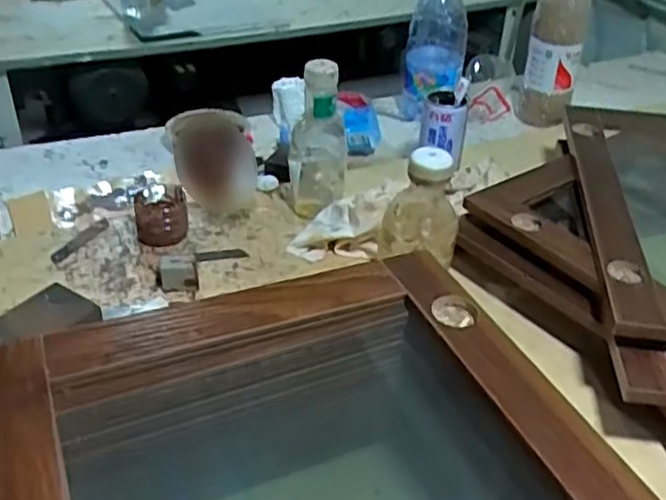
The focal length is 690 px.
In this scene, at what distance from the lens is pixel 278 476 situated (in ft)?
1.824

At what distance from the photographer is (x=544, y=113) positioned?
114.5 centimetres

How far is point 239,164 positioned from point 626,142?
574 mm

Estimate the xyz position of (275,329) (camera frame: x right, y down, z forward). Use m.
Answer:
(-0.040, 0.056, 0.491)

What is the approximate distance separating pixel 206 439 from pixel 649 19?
4.624 ft

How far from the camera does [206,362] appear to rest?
1.542ft

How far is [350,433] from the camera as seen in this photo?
21.98 inches

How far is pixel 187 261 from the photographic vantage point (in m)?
0.751

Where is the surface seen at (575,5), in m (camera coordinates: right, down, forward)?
(0.371, -0.374, 1.060)

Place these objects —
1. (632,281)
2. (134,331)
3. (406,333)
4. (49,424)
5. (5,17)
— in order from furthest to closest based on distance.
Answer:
1. (5,17)
2. (632,281)
3. (406,333)
4. (134,331)
5. (49,424)

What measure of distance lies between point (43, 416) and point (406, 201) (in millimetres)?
370

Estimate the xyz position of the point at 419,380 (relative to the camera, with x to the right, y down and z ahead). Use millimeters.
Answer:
(67, 102, 540)

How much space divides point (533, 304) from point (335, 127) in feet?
1.018

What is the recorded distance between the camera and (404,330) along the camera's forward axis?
21.00 inches

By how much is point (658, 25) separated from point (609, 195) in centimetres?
87.4

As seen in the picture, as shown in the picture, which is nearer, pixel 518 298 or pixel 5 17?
pixel 518 298

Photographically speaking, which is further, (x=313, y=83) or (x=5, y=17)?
(x=5, y=17)

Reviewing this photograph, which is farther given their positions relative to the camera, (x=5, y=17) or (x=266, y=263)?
(x=5, y=17)

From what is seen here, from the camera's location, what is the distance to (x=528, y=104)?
3.982 feet

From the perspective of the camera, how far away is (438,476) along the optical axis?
1.769 ft

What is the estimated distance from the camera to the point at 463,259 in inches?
31.57

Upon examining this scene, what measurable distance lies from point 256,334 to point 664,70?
4.128ft

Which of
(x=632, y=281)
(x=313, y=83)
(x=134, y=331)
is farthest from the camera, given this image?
(x=313, y=83)
